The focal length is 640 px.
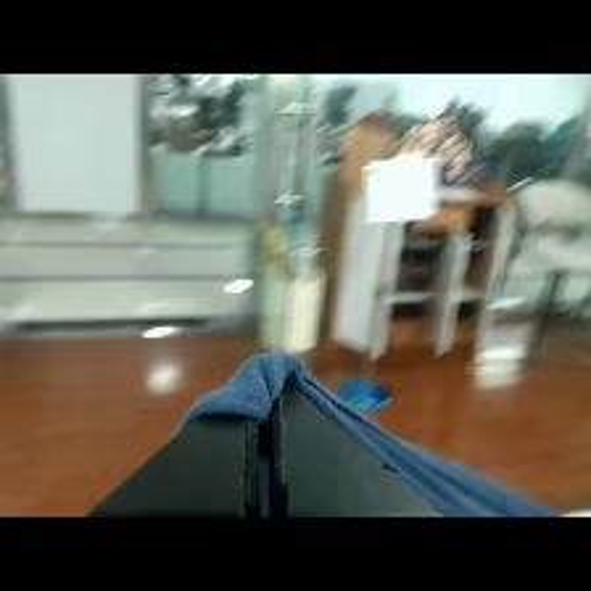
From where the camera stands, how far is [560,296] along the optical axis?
307.4 centimetres

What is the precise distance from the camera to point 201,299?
9.111ft

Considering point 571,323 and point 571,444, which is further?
point 571,323

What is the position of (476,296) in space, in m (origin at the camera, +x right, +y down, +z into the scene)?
(0.881, -0.039, 2.783)

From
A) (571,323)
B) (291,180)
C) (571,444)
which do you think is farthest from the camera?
(571,323)

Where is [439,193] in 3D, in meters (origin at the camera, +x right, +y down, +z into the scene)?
(0.654, -0.447, 2.530)

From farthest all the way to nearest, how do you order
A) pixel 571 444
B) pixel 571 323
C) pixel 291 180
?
pixel 571 323 > pixel 291 180 > pixel 571 444

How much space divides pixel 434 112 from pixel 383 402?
1.20 metres

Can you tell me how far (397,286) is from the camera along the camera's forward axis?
8.759 feet

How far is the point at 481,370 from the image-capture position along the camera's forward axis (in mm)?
2618

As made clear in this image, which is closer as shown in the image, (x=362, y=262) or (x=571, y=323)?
(x=362, y=262)

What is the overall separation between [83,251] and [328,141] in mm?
1083

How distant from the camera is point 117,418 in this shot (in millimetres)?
2118

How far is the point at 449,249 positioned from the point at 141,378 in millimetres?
1352

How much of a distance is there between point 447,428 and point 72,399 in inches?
50.91

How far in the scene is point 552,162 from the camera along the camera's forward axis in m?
2.79

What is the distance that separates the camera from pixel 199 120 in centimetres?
241.1

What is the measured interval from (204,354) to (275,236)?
573mm

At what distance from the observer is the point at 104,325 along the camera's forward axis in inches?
106.37

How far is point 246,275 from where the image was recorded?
277.9cm

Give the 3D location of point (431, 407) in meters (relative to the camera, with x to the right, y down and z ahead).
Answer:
(0.561, 0.367, 2.280)

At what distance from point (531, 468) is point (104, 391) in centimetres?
146.2
